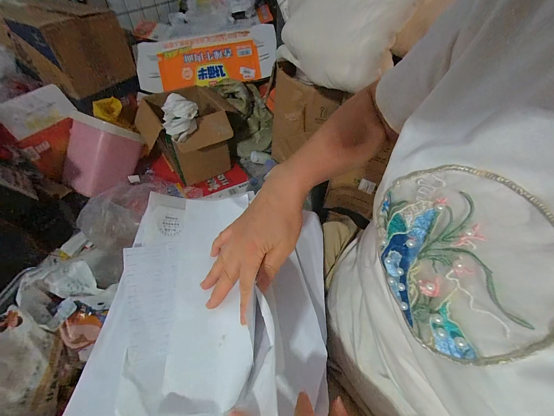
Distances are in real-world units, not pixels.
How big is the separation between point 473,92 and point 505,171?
0.065 metres

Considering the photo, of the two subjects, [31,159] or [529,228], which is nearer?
[529,228]

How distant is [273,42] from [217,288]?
116.7 centimetres

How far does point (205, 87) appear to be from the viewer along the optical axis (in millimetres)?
1127

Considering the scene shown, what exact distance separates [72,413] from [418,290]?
32.9 cm

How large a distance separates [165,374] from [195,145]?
76.2 centimetres

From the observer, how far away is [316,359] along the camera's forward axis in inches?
10.60

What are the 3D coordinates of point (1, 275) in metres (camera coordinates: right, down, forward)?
(-0.800, 0.196, 0.713)

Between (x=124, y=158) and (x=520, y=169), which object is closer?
(x=520, y=169)

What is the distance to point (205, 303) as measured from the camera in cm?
31.0

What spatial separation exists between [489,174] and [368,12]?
0.352m

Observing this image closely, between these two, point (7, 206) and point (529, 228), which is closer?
point (529, 228)

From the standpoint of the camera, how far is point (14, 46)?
84.3 centimetres

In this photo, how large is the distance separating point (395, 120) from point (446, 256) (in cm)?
20.0

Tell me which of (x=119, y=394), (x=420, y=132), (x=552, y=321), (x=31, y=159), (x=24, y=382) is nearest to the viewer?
(x=552, y=321)

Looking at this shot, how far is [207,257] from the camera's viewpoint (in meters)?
0.350

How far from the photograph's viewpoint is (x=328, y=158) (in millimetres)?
320

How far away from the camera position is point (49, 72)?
2.893ft

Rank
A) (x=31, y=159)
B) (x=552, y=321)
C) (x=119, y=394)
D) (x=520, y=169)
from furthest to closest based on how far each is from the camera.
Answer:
(x=31, y=159)
(x=119, y=394)
(x=520, y=169)
(x=552, y=321)

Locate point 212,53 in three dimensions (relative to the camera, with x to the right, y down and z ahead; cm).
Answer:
(-29.5, -70.1, 111.8)

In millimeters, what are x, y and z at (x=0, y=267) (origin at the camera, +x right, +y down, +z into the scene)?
(-801, 172, 711)

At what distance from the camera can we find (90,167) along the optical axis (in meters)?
0.935

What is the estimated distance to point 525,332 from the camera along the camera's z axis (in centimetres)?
12.2
